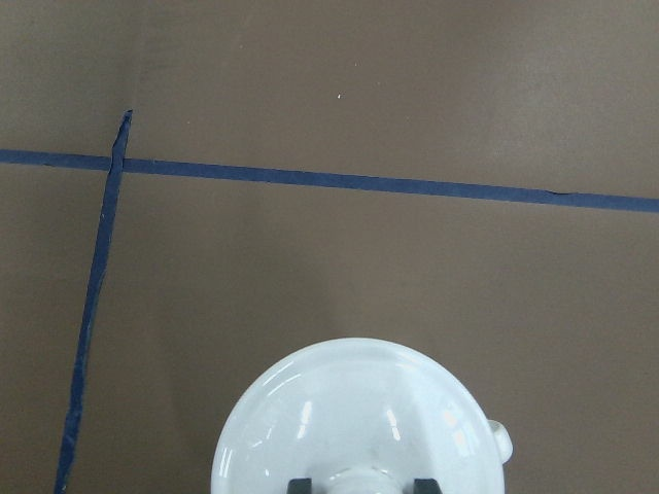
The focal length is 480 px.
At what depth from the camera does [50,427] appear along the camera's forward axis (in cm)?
29.9

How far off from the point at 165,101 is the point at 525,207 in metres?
0.259

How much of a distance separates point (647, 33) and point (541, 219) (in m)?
0.164

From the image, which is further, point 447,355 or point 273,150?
point 273,150

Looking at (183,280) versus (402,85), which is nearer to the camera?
(183,280)

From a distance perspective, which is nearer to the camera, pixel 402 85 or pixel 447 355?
pixel 447 355

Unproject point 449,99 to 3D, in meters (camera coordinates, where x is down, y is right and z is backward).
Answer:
(-0.105, 0.084, -0.334)

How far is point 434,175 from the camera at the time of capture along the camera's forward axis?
12.81 inches

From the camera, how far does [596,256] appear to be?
316 mm

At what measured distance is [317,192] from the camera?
324 mm

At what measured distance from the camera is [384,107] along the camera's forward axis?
0.334 m

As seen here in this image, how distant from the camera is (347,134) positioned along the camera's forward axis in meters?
0.330

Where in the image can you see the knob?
(360, 484)

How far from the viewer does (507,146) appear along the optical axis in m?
0.328

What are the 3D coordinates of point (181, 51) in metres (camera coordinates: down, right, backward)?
(-0.141, -0.106, -0.342)

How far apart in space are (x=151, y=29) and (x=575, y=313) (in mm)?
353

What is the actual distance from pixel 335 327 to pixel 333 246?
53mm

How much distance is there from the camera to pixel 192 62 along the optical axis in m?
0.340
